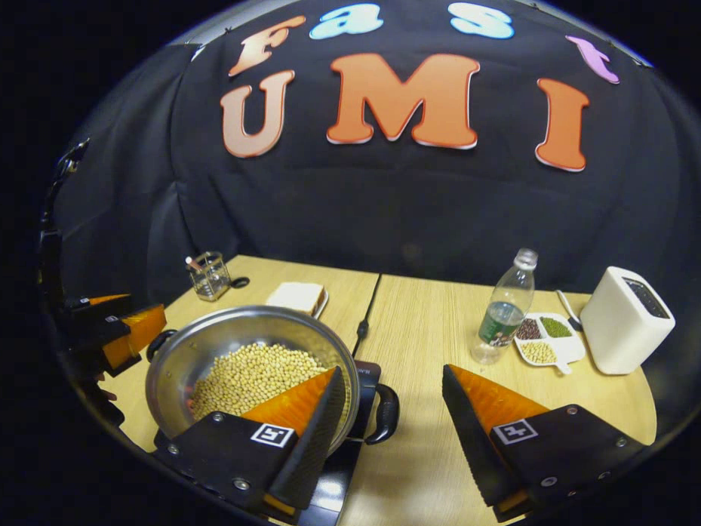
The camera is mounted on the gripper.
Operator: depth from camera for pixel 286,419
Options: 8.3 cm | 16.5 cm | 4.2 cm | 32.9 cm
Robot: 8.3 cm
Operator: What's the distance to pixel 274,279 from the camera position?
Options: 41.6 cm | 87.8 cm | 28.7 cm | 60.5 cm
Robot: 60.5 cm
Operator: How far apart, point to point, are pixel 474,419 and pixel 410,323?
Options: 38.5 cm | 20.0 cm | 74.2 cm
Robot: 38.5 cm
